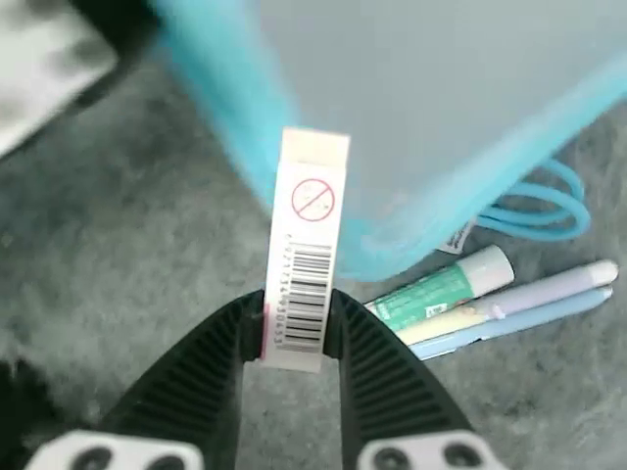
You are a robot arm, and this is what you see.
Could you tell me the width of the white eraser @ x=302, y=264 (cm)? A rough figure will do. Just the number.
2

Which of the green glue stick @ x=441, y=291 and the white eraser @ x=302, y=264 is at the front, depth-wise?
white eraser

